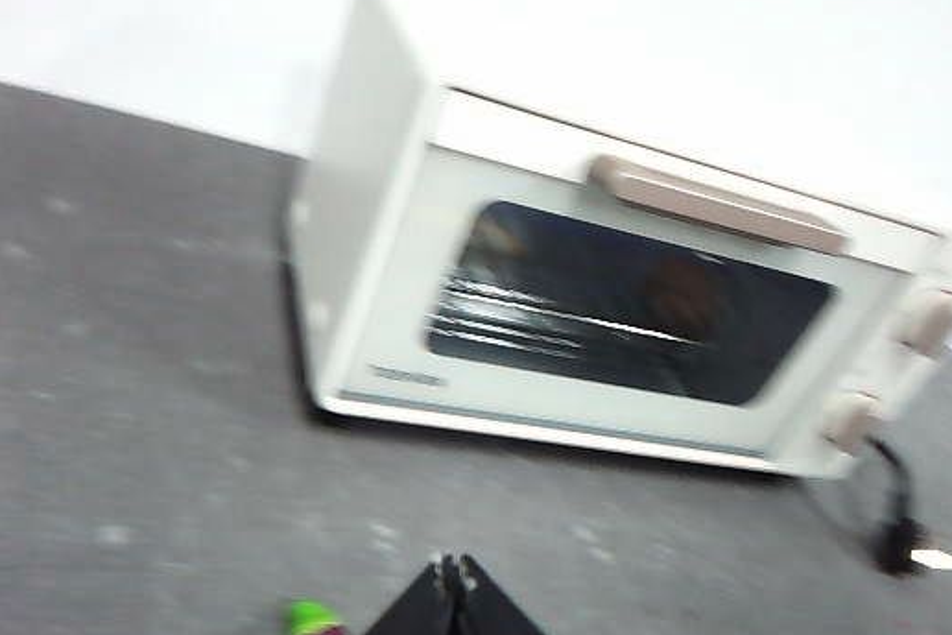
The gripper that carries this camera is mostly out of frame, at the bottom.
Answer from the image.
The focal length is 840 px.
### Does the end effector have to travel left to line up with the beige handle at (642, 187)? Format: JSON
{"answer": false}

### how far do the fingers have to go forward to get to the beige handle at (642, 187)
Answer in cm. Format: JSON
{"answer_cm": 26.3}

